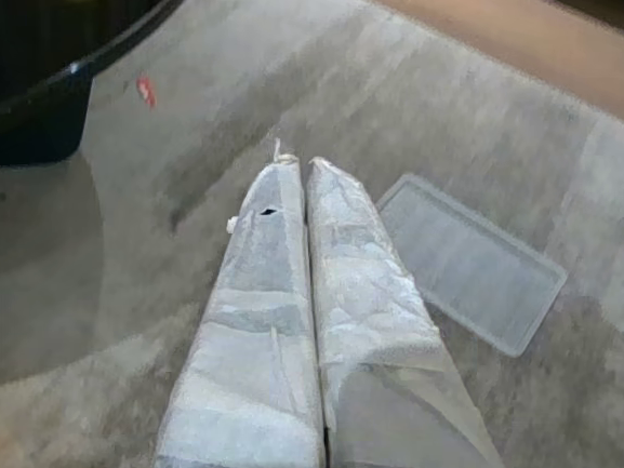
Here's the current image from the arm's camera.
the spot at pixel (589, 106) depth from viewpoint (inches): 51.2
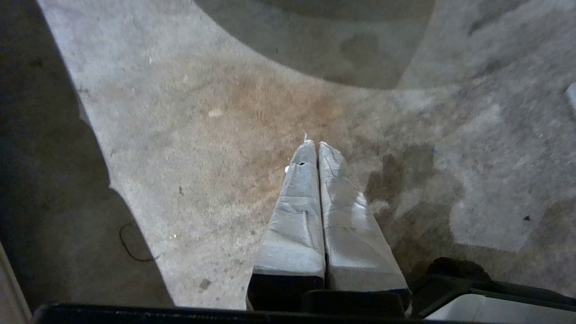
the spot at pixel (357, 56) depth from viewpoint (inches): 23.9
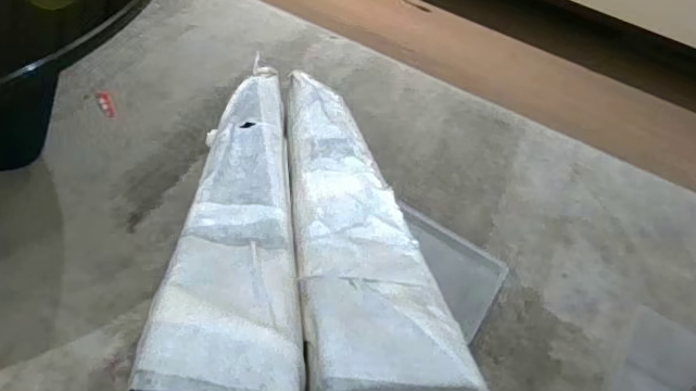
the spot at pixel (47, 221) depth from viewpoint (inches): 35.6
